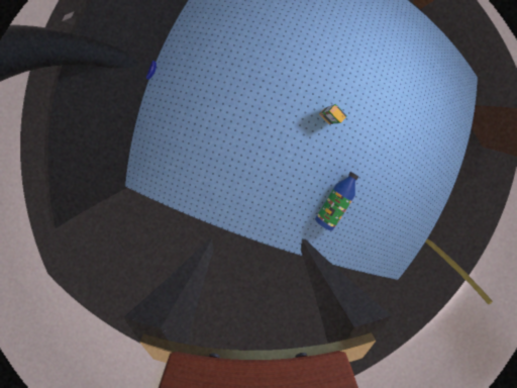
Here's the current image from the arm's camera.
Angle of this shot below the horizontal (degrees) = 71
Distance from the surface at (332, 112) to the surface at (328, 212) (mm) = 268
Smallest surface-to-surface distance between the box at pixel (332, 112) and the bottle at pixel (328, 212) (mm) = 142
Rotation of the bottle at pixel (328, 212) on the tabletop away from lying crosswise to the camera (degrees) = 64
